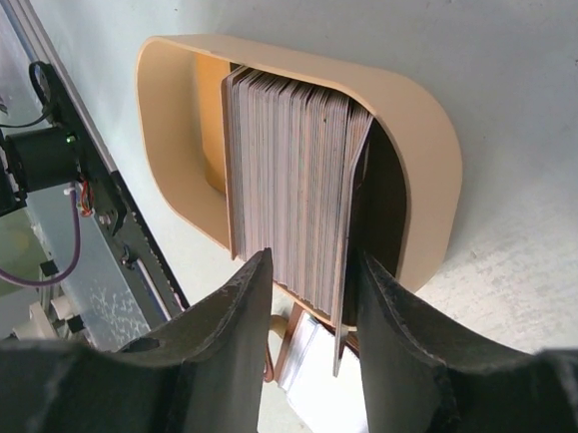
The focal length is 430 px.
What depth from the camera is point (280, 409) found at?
0.348 meters

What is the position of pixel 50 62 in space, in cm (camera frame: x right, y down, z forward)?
(-26.9, -17.4, 49.8)

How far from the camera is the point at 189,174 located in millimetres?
283

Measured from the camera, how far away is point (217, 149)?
0.873ft

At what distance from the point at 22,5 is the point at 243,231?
0.485 metres

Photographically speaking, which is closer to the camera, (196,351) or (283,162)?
(196,351)

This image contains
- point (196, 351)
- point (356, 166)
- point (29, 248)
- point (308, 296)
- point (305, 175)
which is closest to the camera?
point (196, 351)

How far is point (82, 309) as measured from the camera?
81.0 cm

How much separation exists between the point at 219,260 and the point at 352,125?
23.0 centimetres

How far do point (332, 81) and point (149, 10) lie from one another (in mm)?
219

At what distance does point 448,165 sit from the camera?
14.6cm

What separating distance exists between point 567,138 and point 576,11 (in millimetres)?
37

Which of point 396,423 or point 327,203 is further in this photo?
point 327,203

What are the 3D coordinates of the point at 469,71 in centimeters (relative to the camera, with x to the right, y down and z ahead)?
(6.4, -5.1, 14.7)

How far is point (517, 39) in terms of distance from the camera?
0.132 m

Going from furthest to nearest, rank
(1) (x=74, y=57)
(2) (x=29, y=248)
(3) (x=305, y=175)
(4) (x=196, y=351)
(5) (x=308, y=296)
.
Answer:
(2) (x=29, y=248)
(1) (x=74, y=57)
(5) (x=308, y=296)
(3) (x=305, y=175)
(4) (x=196, y=351)

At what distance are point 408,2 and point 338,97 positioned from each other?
0.052 m

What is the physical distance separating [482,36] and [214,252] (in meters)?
0.255

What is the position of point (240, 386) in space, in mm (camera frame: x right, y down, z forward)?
(-9, 32, 83)

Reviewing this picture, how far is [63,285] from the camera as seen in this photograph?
88.4 centimetres

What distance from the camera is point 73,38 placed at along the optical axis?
42.4 centimetres

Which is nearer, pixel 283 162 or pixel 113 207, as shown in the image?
pixel 283 162

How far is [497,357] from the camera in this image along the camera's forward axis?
0.062 metres
